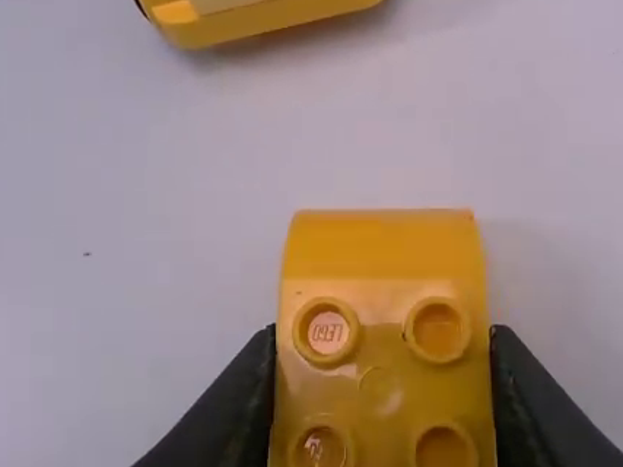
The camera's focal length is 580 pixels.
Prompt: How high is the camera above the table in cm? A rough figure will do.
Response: 11 centimeters.

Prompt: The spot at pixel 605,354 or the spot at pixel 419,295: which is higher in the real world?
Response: The spot at pixel 419,295.

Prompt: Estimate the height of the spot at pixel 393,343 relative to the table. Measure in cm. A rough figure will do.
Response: 3 centimeters.

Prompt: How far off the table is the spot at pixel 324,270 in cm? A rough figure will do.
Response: 3 centimeters.

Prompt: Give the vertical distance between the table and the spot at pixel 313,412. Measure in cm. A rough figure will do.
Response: 3 centimeters.

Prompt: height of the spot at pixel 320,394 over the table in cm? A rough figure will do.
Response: 3 centimeters.

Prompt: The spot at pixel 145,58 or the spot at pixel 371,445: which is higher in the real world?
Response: The spot at pixel 371,445.

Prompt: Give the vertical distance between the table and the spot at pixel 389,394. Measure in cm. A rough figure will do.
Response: 3 centimeters.

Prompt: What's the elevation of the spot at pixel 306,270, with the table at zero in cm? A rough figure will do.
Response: 3 centimeters.

